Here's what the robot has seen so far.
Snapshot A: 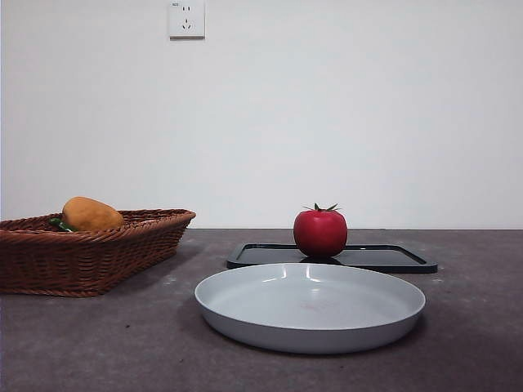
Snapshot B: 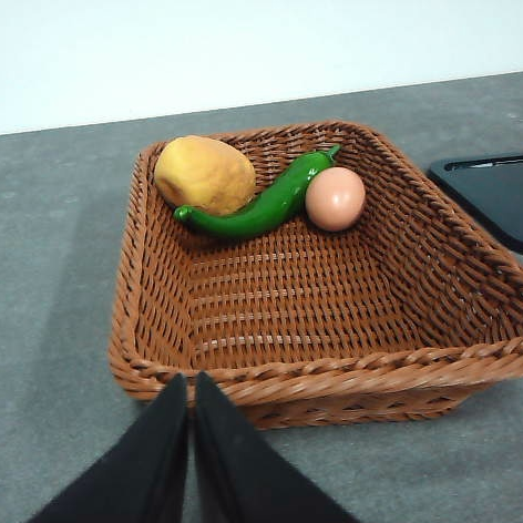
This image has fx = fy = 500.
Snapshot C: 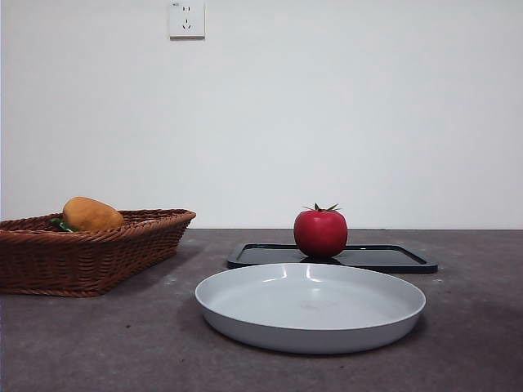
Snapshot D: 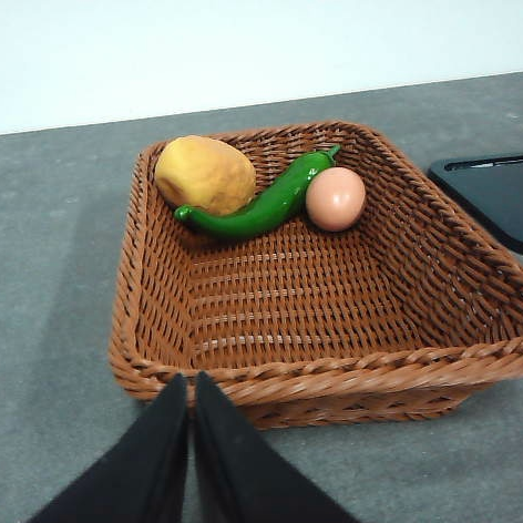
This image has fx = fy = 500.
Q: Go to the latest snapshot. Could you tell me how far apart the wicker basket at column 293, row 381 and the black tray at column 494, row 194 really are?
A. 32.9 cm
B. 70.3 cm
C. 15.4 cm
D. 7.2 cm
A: A. 32.9 cm
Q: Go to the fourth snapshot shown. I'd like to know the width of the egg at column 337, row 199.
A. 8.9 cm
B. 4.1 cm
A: B. 4.1 cm
